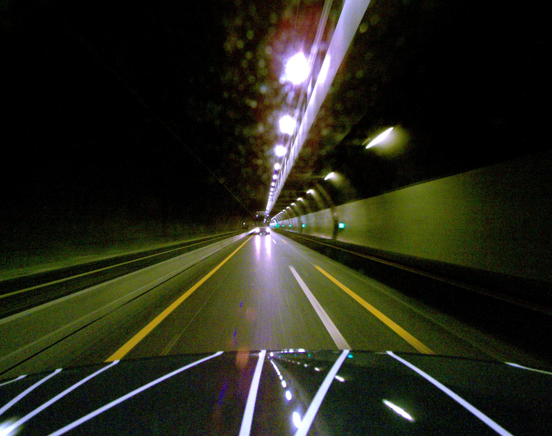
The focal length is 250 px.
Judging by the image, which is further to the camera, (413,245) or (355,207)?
(355,207)

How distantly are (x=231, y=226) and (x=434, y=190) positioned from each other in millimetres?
69423

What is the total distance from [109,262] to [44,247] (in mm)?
2711

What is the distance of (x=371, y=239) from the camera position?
15.1 metres

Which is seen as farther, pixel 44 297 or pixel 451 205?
pixel 451 205

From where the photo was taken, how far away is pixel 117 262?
38.3 feet

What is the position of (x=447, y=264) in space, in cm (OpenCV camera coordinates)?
(589, 163, 874)

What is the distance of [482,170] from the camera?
24.0 feet

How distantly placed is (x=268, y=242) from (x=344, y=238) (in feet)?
23.3

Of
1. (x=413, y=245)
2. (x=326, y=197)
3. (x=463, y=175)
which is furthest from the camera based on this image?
(x=326, y=197)

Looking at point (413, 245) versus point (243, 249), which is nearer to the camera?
point (413, 245)

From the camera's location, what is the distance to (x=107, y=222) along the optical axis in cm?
1557

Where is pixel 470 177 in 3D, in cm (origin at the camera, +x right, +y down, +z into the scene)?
(583, -121, 778)

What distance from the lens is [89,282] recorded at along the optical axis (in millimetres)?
7467

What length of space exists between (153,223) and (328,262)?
1806cm

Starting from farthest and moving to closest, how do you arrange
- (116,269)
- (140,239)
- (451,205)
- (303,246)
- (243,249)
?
(140,239) → (303,246) → (243,249) → (116,269) → (451,205)

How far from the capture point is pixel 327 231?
2594 cm

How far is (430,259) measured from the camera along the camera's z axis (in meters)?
9.60

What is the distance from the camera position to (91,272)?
9.20 metres

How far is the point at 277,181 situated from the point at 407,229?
21641mm

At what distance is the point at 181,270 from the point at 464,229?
9485 millimetres

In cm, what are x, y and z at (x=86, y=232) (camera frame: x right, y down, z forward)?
(-1101, 84, 1362)

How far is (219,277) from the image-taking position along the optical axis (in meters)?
7.77
